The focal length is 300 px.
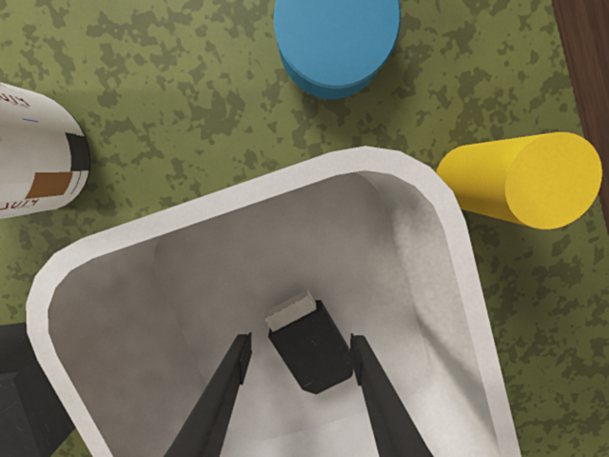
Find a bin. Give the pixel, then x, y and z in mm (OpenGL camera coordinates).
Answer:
(245, 263), at (-29, -17, -149)

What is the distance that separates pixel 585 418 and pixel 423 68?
0.21m

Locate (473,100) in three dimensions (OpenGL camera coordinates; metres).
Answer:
(0.077, 0.058, -0.138)

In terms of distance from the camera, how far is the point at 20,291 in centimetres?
15.4

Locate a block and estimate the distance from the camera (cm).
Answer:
(28, 400), 11.3 cm

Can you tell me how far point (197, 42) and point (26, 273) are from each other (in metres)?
0.14

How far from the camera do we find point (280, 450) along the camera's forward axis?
0.16 m

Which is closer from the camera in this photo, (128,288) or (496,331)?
(128,288)

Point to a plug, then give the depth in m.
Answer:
(309,343), 0.142 m

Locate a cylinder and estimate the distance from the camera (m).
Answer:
(525, 178), 0.094 m

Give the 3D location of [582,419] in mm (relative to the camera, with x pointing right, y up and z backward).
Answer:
(158, -108, -171)

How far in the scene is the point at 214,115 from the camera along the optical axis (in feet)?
0.45

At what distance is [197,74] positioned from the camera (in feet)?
0.44

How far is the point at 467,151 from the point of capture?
12.5 cm

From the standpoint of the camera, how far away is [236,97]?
0.449 ft

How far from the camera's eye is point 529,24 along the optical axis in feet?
0.43

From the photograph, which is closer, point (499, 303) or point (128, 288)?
point (128, 288)

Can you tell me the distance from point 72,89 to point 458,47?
17.3 centimetres

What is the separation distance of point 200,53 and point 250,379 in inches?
6.36

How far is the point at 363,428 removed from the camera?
0.513ft
